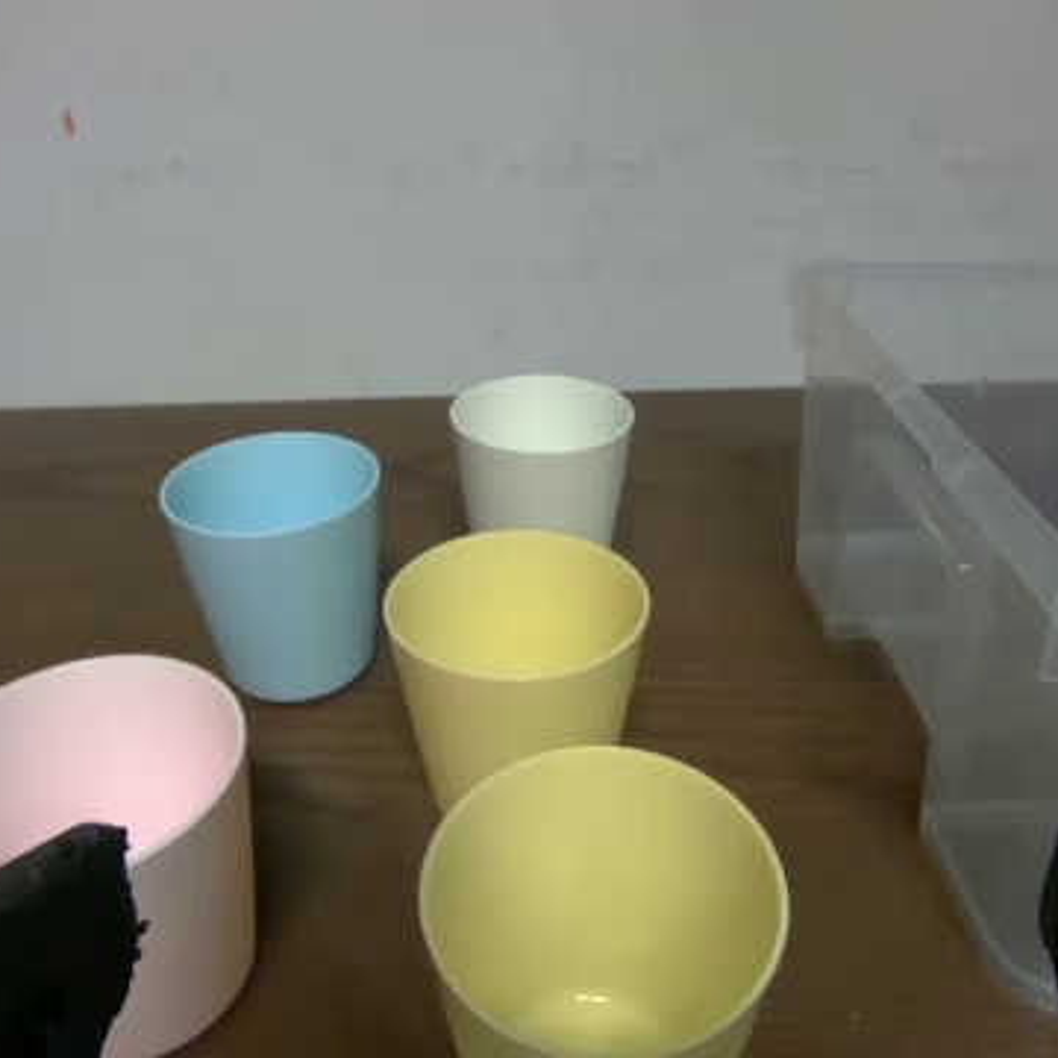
- If a waterline drawn on the image rose steadily from its bottom edge, which of the light blue cup near (265,501) or the pink cup near (104,745) would it reach last?
1) the pink cup 2) the light blue cup
- 2
- If this photo were flipped vertically, which side of the pink cup near (104,745) would the light blue cup near (265,501) appear on, left or right?
1) left 2) right
- 2
- If this photo were flipped left to right, which half would the light blue cup near (265,501) appear in, left or right?
1) right 2) left
- 1
- If the arm carries something sideways from the pink cup near (104,745) to the yellow cup near (515,606), which direction does it move across the picture, right or left?
1) left 2) right
- 2
